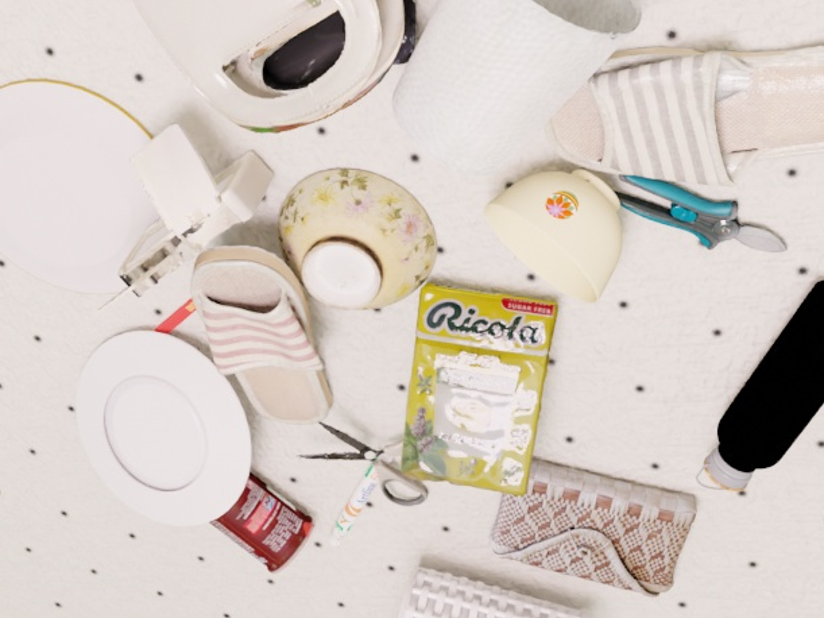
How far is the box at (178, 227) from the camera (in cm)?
103.3
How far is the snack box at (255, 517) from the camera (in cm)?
128.9
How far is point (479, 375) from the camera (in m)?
1.08
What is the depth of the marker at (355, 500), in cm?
127.7
